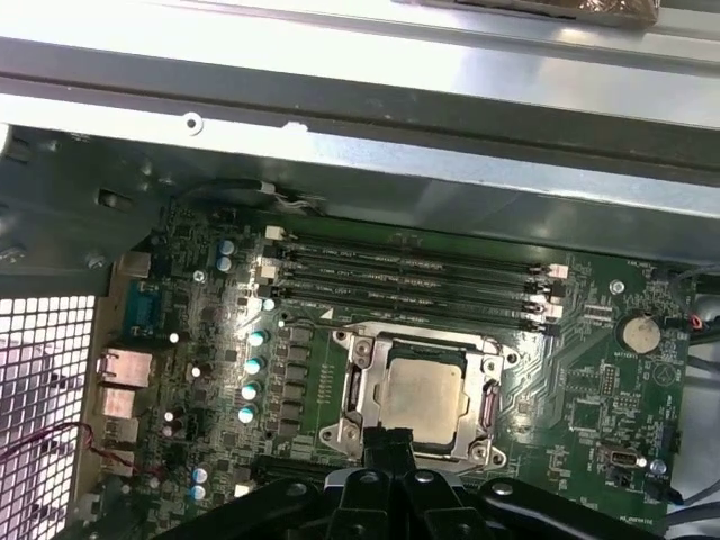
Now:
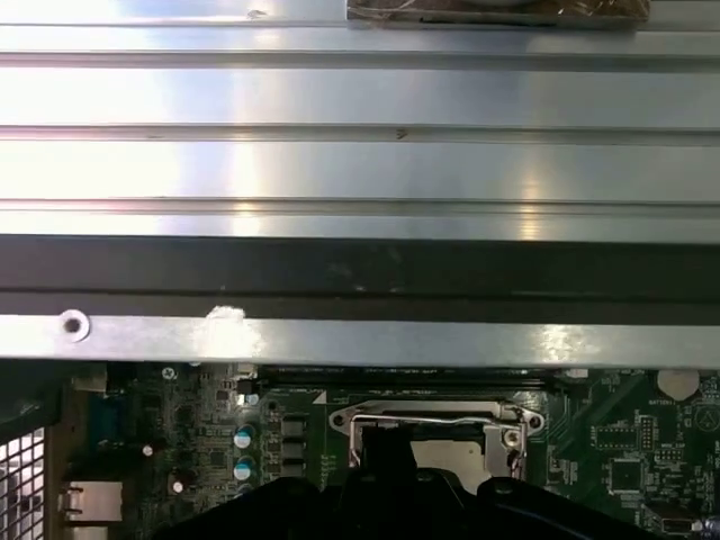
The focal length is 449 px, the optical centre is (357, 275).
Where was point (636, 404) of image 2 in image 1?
[602, 354]
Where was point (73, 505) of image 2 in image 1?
[109, 369]
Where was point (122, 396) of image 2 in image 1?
[155, 291]
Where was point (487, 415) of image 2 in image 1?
[471, 346]
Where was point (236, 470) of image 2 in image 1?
[247, 365]
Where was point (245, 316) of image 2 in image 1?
[308, 130]
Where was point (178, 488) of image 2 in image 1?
[196, 373]
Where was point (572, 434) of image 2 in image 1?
[543, 373]
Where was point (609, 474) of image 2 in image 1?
[571, 412]
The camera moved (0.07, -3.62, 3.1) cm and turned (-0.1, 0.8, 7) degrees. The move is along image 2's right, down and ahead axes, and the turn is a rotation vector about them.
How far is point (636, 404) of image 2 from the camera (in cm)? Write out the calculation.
Match in image 1: (602, 354)
Lens distortion: small
With the camera's turn undone = (602, 354) rotated by (0.1, -0.8, -7) degrees = (602, 323)
Parallax in y = 323 − 404 = -81 px
Pixels from centre = 323 − 275 = 48 px
Depth = (focal length × move down − pixels from centre × move ahead) / parallax = (449 × (-3.62) − 48 × 3.1) / (-81) = (-1625.38 − 148.8) / (-81) = -1774.18 / (-81) = 21.9 cm
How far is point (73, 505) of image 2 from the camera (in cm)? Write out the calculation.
Match in image 1: (109, 369)
Lens distortion: small
With the camera's turn undone = (109, 369) rotated by (0.1, -0.8, -7) degrees = (114, 399)
Parallax in y = 399 − 505 = -106 px
Pixels from centre = 399 − 275 = 124 px
Depth = (focal length × move down − pixels from centre × move ahead) / parallax = (449 × (-3.62) − 124 × 3.1) / (-106) = (-1625.38 − 384.4) / (-106) = -2009.78 / (-106) = 19.0 cm
